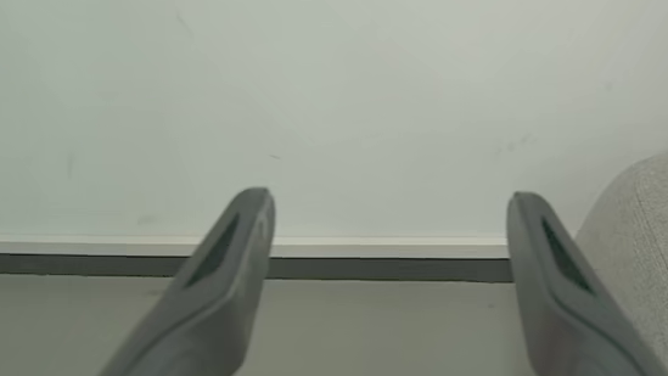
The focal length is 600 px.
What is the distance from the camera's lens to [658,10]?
0.563 meters

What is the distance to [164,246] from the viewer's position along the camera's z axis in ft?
2.809

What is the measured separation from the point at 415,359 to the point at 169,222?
38.3 centimetres

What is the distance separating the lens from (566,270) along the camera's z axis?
0.291 feet

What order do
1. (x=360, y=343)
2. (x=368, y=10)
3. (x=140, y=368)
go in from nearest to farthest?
1. (x=140, y=368)
2. (x=368, y=10)
3. (x=360, y=343)

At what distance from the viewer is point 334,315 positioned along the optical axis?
0.789 metres

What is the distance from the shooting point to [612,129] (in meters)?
0.642

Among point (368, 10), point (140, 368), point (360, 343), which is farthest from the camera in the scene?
point (360, 343)

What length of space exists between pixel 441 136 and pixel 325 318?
0.937 ft

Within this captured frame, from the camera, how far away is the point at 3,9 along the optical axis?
2.338 ft

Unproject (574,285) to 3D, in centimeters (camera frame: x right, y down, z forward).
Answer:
(3.6, 1.5, 8.5)

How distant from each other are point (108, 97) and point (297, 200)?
0.856 feet

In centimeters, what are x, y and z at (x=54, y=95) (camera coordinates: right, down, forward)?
(-34.5, -11.5, 76.5)

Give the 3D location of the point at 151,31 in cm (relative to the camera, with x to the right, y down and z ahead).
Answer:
(-20.6, -17.9, 69.0)

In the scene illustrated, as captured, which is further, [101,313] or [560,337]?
[101,313]

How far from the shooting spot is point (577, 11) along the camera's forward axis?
0.580m

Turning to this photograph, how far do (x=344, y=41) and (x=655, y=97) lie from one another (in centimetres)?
34.7

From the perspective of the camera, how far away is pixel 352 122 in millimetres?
704

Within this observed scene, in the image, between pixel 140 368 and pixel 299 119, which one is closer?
pixel 140 368

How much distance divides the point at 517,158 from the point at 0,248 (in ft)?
2.463

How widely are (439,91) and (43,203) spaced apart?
22.74 inches

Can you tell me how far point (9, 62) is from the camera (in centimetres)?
75.0
